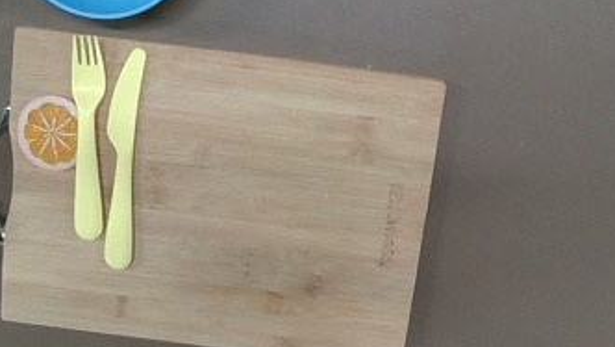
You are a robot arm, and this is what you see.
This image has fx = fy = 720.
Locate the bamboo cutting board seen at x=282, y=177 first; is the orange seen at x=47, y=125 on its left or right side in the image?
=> left
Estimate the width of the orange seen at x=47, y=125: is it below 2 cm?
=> No.
